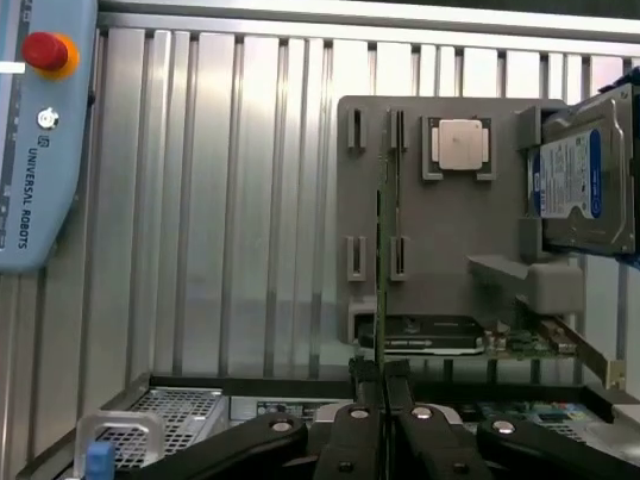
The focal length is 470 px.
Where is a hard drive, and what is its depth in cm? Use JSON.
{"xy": [597, 170], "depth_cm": 30.4}
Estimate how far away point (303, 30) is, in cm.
42.1
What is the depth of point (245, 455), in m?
0.09
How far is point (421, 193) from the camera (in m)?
0.41
